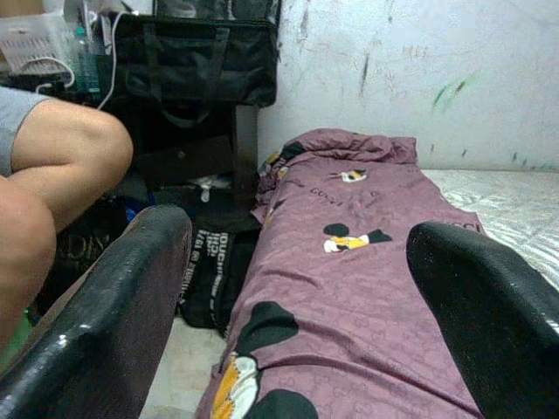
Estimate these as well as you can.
(1) From the camera's point of view, is the black holdall seen at (x=196, y=57) more than 2000 mm away?
Solution: no
(2) Estimate how far from the lens point (x=342, y=385) is. Report lengths in millimetres.
Solution: 337
(3) What's the depth to point (x=308, y=289), in millimetres?
Solution: 509
